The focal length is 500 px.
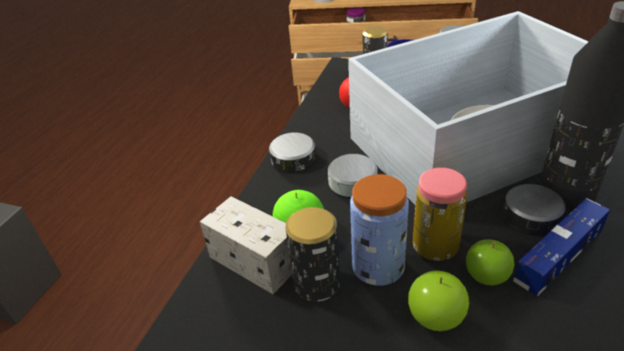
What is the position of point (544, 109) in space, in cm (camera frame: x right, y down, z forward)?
(36.0, -10.2, 77.6)

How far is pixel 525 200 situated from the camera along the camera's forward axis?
0.77m

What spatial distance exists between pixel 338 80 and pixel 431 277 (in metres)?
0.66

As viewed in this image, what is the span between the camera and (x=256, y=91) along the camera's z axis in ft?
9.54

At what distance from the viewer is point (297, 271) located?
25.99 inches

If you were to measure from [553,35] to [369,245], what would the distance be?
0.58 m

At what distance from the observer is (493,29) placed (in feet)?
3.22

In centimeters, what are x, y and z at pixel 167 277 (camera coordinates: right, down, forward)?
(-53.5, 37.7, 186.2)

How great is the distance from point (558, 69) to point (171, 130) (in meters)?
2.09

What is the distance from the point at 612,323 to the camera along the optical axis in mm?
631

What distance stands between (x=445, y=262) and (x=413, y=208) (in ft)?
0.40

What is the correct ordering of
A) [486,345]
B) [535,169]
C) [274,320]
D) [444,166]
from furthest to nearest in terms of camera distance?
[535,169]
[444,166]
[274,320]
[486,345]

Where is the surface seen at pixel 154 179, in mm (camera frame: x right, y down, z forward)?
(-729, 19, 2331)

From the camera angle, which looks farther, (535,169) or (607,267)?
(535,169)

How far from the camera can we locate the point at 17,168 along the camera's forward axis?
8.136ft

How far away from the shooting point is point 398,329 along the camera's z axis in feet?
2.13

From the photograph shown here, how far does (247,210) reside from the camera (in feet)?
2.40

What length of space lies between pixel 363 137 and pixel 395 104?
0.16 meters

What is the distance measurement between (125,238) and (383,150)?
149.2 cm

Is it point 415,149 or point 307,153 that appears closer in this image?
point 415,149

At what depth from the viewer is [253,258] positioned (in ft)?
2.24

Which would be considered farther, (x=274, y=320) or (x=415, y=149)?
(x=415, y=149)

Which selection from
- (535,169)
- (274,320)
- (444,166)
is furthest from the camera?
(535,169)
